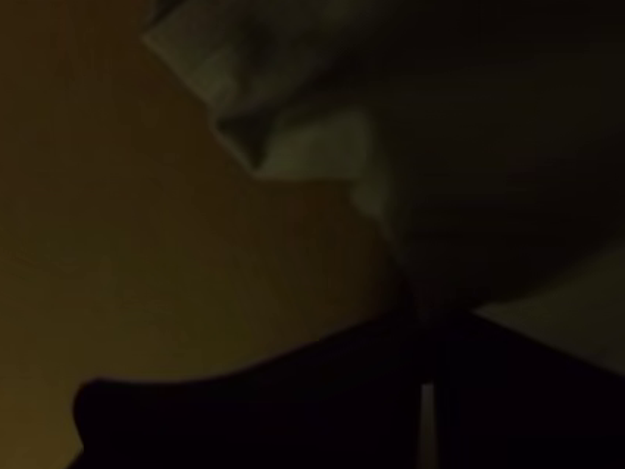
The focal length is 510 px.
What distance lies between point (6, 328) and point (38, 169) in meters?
0.09

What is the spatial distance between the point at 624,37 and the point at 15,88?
0.768 ft

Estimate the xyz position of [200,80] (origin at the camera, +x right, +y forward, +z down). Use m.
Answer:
(-0.035, 0.145, -0.045)

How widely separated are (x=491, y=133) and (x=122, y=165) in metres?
0.14

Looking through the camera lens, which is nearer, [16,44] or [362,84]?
[362,84]

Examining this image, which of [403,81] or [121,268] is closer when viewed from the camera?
[403,81]

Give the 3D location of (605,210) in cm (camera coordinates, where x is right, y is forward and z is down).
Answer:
(9.6, 14.9, -0.6)

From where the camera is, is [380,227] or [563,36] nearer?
[563,36]

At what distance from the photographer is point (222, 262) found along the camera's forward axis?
0.20 metres

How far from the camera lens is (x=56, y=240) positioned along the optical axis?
20.1cm

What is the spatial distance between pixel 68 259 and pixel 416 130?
155mm

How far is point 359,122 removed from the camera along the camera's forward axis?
14.5 cm

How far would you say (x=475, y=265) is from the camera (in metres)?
0.16

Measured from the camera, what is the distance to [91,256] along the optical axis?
0.20 m

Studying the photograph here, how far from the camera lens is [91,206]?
0.20m

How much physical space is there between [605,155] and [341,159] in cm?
8.4

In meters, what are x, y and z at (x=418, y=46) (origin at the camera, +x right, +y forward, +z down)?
(0.029, 0.137, -0.054)

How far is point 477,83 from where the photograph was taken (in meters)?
0.14

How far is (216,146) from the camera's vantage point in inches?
7.20

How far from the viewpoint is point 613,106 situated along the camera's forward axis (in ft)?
0.45

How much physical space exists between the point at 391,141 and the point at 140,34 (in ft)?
0.34
